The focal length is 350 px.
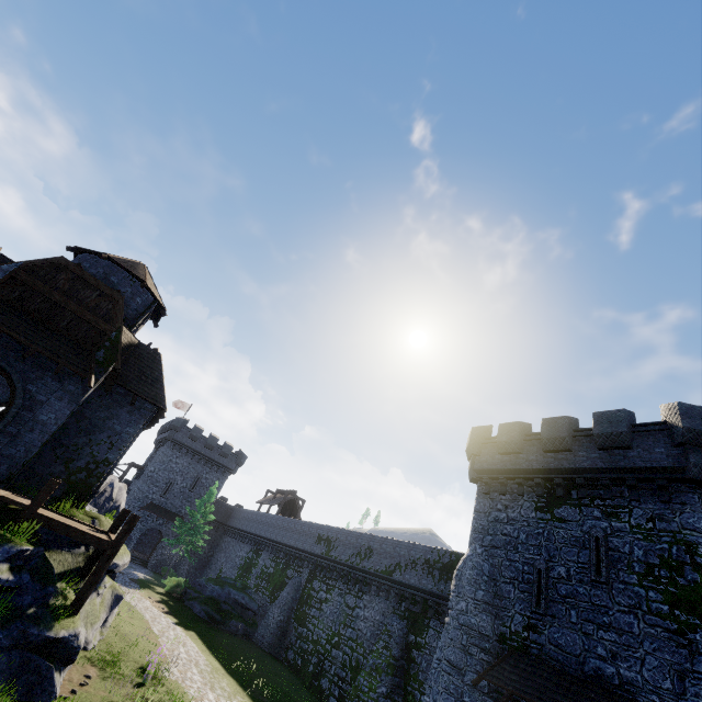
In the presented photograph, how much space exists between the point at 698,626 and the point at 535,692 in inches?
234

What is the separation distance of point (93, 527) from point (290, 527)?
2645 centimetres

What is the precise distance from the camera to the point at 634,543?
14.0 meters

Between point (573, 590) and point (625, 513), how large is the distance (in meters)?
3.88

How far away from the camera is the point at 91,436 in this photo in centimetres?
1772

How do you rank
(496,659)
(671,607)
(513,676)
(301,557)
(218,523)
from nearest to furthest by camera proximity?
(671,607) → (513,676) → (496,659) → (301,557) → (218,523)

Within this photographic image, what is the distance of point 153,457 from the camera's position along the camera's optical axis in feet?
162

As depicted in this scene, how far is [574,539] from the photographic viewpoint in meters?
15.6

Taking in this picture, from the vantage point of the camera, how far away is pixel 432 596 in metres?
21.7

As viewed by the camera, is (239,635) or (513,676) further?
(239,635)

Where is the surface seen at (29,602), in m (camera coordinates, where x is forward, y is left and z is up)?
(10.59, 9.71, -7.59)

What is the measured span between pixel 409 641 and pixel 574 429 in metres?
16.2

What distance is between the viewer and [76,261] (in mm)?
20484

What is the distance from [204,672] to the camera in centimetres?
1795

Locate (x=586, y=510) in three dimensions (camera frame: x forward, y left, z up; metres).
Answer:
(15.90, -10.66, -7.23)

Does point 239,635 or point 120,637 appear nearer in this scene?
point 120,637

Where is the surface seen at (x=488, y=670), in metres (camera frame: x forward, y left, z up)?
(14.30, -5.61, -13.03)

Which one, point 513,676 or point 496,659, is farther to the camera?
point 496,659

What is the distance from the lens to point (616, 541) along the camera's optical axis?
47.3ft

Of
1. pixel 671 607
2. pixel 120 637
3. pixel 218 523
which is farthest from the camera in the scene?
pixel 218 523

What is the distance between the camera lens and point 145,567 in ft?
140

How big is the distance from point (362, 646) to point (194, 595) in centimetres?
1757

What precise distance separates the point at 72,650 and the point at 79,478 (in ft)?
26.1
